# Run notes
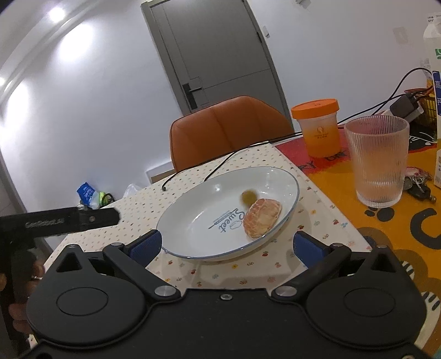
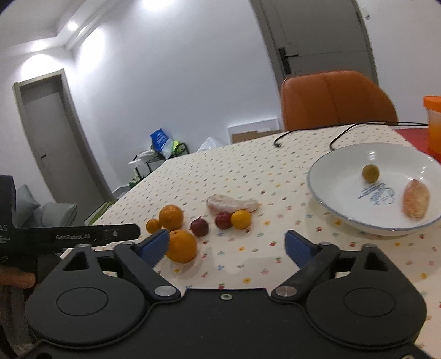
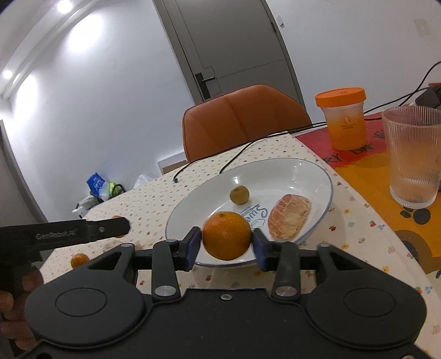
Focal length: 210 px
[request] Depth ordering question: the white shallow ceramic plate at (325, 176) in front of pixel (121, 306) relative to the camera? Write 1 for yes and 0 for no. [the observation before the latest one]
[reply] 0
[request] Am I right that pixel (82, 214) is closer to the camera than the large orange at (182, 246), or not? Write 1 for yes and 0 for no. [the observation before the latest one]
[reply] 0
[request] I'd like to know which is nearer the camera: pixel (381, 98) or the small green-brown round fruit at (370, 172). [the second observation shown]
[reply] small green-brown round fruit at (370, 172)
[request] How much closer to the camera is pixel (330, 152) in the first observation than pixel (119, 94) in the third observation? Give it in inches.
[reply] 46.4
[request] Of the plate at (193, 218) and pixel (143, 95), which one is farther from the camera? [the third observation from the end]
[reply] pixel (143, 95)
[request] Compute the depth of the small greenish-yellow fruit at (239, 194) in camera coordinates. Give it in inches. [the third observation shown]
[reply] 11.5
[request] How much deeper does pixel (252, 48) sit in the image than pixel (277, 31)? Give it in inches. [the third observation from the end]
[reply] 13.0
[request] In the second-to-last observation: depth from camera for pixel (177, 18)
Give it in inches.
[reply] 55.7
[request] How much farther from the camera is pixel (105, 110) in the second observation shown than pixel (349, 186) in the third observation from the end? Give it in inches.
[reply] 73.7
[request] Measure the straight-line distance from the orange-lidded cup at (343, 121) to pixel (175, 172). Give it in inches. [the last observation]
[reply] 17.9
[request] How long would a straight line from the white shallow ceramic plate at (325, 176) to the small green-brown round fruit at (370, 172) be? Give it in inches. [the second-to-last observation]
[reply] 2.8
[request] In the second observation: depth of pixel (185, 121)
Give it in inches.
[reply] 76.3
